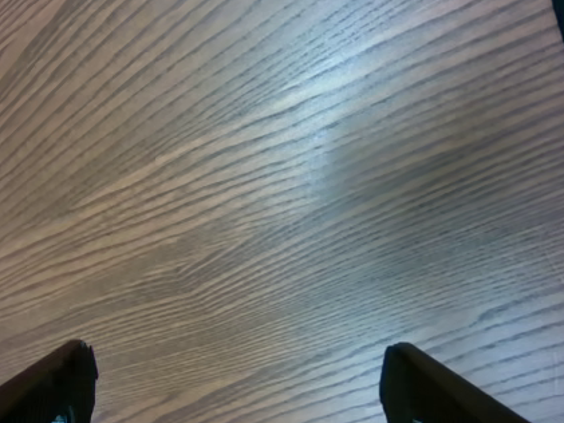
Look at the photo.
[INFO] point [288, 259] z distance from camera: 28.0 centimetres
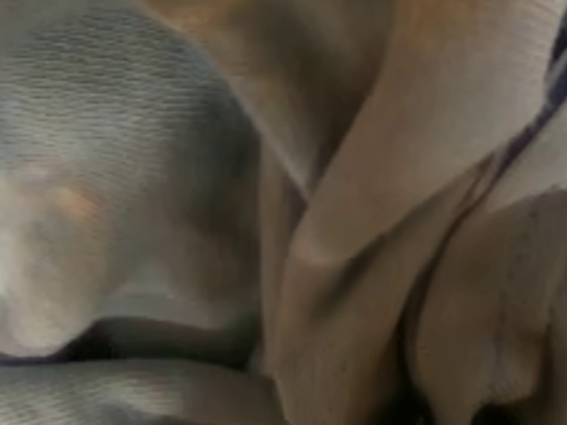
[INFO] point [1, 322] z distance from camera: 12.6 centimetres
